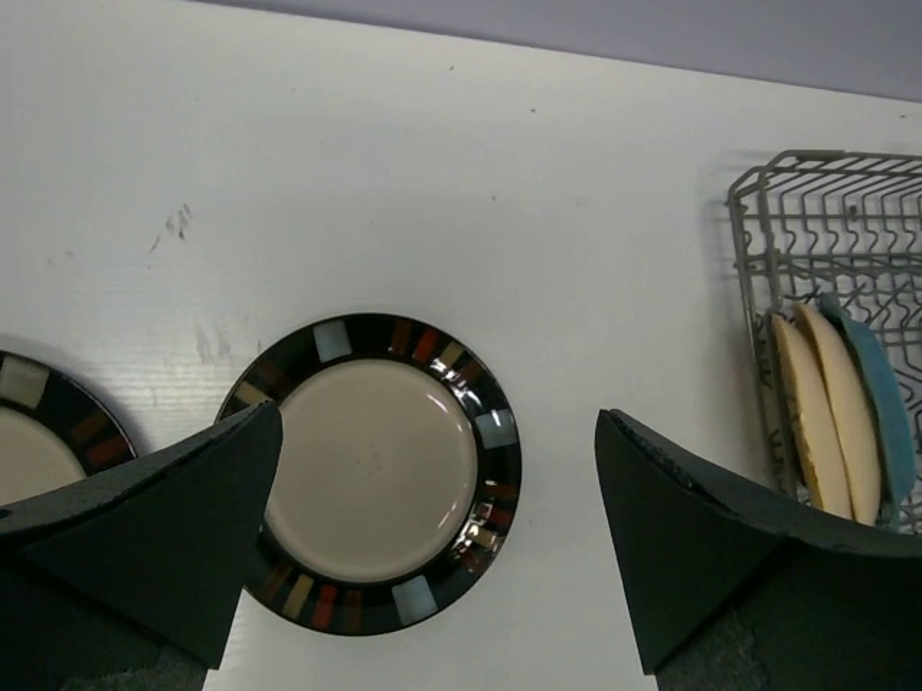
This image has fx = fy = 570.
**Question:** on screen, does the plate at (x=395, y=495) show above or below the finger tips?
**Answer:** The plate at (x=395, y=495) appears below the finger tips in the photo.

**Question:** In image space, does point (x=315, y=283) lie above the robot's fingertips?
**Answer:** Yes.

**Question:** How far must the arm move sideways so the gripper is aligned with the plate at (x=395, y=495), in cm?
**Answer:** Probably 4.2 cm left.

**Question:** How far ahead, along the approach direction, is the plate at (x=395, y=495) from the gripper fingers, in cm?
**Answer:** That'd be 9.8 cm.

